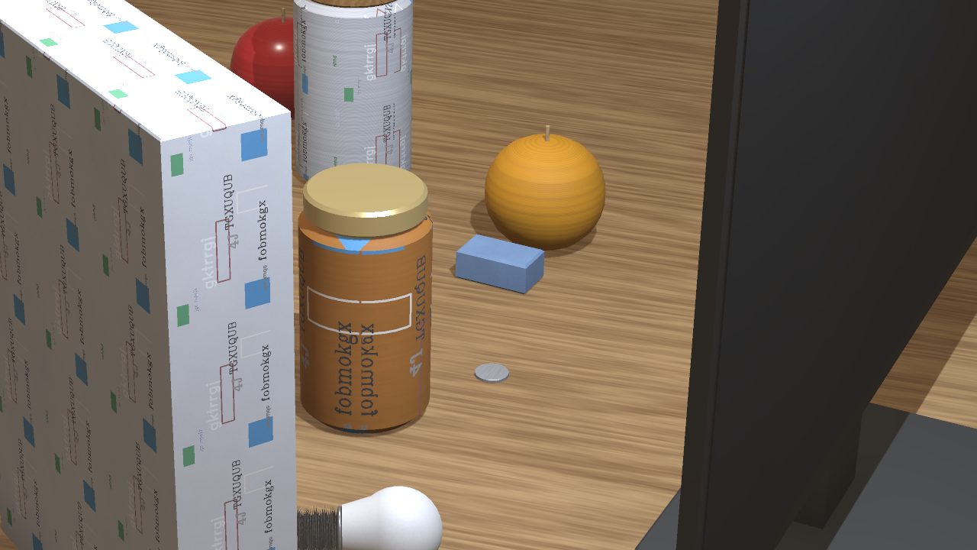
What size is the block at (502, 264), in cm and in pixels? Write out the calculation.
True size ≈ 5.6 cm
Endpoints: (455, 253), (543, 274)
Size in pixels = √((543 - 455)² + (274 - 253)²) = 90 px
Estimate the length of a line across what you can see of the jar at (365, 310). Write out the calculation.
True size ≈ 14.7 cm
Endpoints: (365, 163), (365, 433)
Size in pixels = 433 - 163 = 270 px
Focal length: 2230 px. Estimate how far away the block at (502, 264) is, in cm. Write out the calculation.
Distance = focal length · true size / size in pixels = 2230 · 5.6 / 90 = 138.8 cm
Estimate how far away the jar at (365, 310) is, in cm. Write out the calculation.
Distance = focal length · true size / size in pixels = 2230 · 14.7 / 270 = 121.4 cm
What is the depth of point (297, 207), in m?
1.476
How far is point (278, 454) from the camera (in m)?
0.947
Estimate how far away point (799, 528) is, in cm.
113.2
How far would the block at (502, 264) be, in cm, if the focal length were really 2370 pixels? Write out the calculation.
Distance = focal length · true size / size in pixels = 2370 · 5.6 / 90 = 147.5 cm
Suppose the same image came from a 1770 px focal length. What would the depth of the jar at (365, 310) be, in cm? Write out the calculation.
Distance = focal length · true size / size in pixels = 1770 · 14.7 / 270 = 96.4 cm
